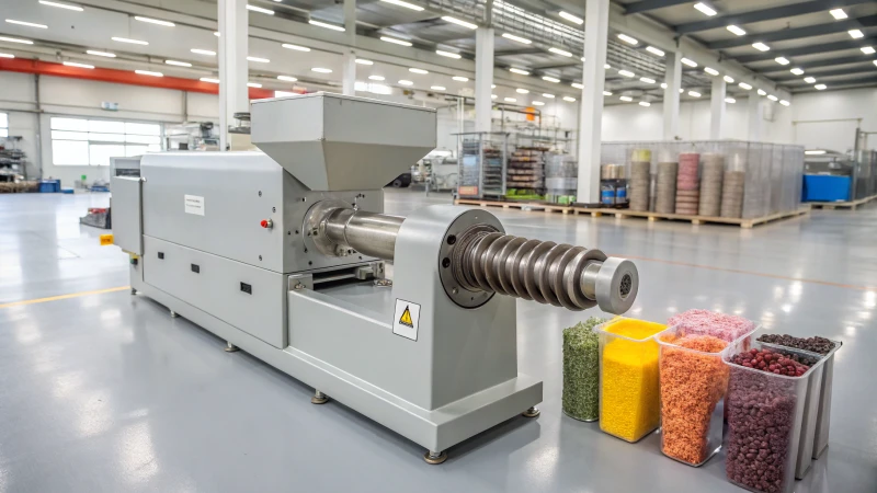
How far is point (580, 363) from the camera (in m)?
1.993
